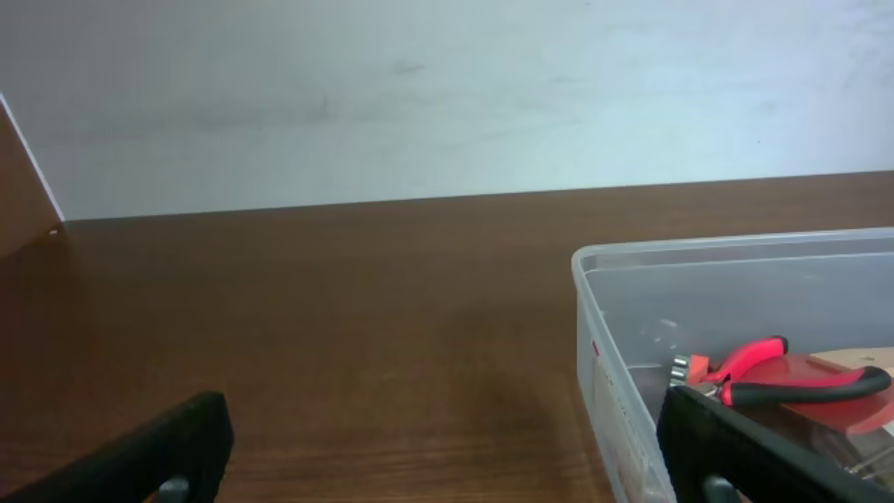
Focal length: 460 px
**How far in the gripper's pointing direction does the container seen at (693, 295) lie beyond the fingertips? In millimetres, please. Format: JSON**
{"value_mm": 185}

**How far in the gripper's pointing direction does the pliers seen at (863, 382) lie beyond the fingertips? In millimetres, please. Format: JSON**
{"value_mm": 124}

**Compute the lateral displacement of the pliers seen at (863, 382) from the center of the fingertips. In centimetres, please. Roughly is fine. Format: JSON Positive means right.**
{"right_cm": 23}

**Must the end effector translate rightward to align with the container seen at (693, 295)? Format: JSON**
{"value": true}

